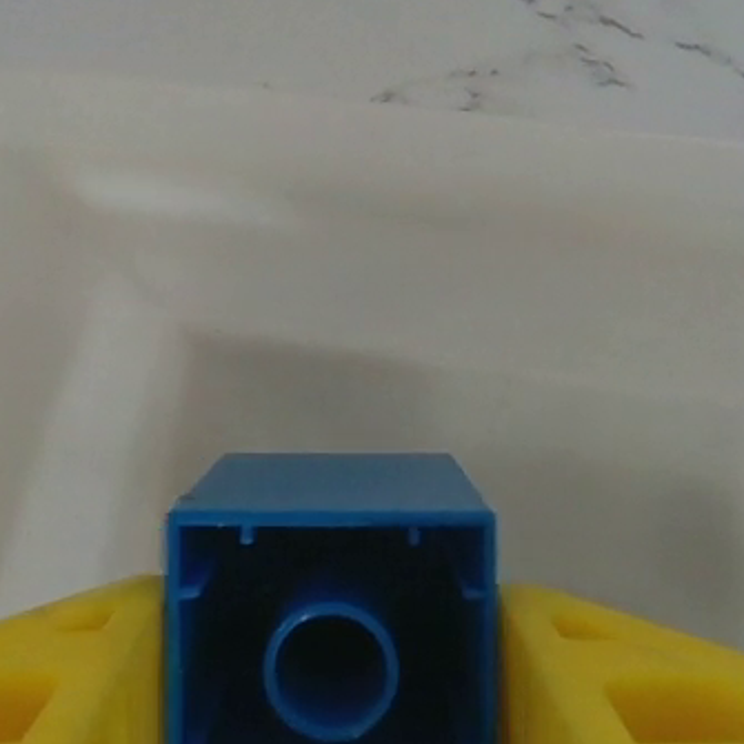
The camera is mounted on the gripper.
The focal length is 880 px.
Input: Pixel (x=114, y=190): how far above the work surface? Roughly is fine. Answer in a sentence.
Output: Its height is 0.00 metres.
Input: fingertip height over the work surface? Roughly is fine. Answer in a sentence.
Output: The drop is 0.06 metres.
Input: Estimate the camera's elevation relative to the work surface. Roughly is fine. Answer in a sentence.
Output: The camera is at 0.16 metres.
